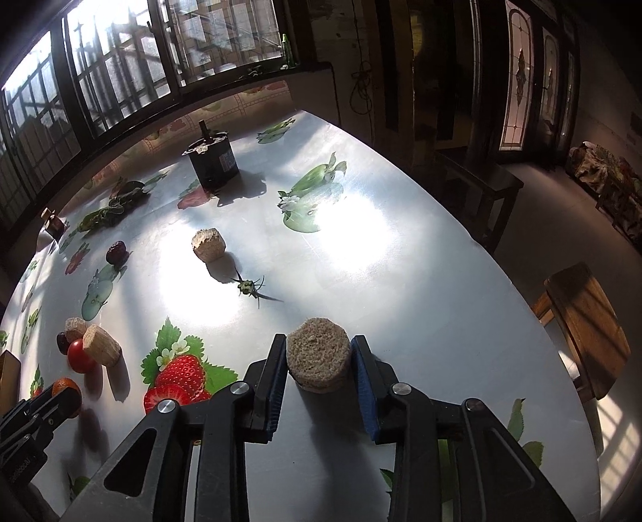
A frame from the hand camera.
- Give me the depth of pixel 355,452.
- It's about 9.6 cm away.
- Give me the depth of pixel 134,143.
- It's about 84.6 cm away.
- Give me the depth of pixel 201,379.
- It's about 13.1 cm away.
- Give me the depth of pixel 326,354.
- It's about 10.3 cm away.
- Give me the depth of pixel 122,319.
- It's about 17.1 cm away.
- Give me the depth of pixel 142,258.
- It's about 22.3 cm away.
